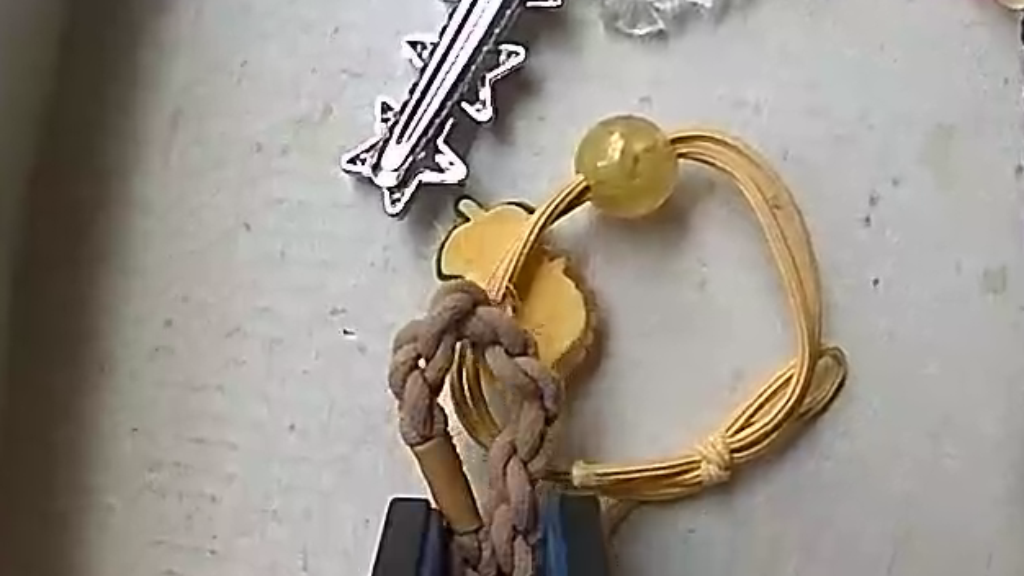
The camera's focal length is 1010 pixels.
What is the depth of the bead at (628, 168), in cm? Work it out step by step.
Real span ≈ 1.4 cm
Edge pixels: (602, 119), (651, 213)
Apparent span = √((651 − 602)² + (213 − 119)²) = 106 px
Distance from the camera = focal length × real span ÷ apparent span = 1010 × 1.4 ÷ 106 = 13.3 cm
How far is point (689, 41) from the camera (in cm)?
14.3
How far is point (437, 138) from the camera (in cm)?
13.5
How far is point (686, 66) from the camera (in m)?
0.14
